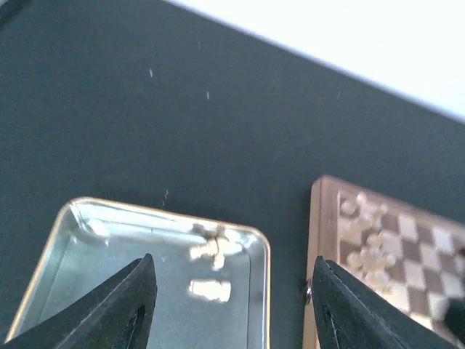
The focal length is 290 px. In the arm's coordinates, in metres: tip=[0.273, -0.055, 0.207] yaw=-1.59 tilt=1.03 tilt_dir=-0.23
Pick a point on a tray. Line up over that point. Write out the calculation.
Tray: at (97, 235)
Spot straight below the gripper: (164, 320)
Error right in the picture ≈ -0.073 m
Error up in the picture ≈ 0.071 m
Picture right, in the arm's axes = (cos(yaw), sin(yaw)) = (cos(-1.59), sin(-1.59)) = (-0.019, -1.000)
Picture up, in the arm's axes = (-sin(yaw), cos(yaw)) = (1.000, -0.019)
Move = error right × picture right + error up × picture up = -0.073 × (-0.019, -1.000) + 0.071 × (1.000, -0.019) = (0.072, 0.072) m
Goal = tip + move = (0.273, -0.055) + (0.072, 0.072) = (0.345, 0.017) m
Distance to move = √(0.072² + 0.072²) = 0.102 m
Lined up before moving (within 0.02 m)? 0.102 ≥ 0.02, so no
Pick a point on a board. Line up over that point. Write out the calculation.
Board: at (423, 241)
Spot straight below the gripper: (164, 320)
Error right in the picture ≈ 0.318 m
Error up in the picture ≈ 0.100 m
Picture right, in the arm's axes = (cos(yaw), sin(yaw)) = (cos(-1.59), sin(-1.59)) = (-0.019, -1.000)
Picture up, in the arm's axes = (-sin(yaw), cos(yaw)) = (1.000, -0.019)
Move = error right × picture right + error up × picture up = 0.318 × (-0.019, -1.000) + 0.100 × (1.000, -0.019) = (0.094, -0.320) m
Goal = tip + move = (0.273, -0.055) + (0.094, -0.320) = (0.367, -0.375) m
Distance to move = √(0.094² + (-0.320)²) = 0.334 m
Lined up before moving (within 0.02 m)? 0.334 ≥ 0.02, so no
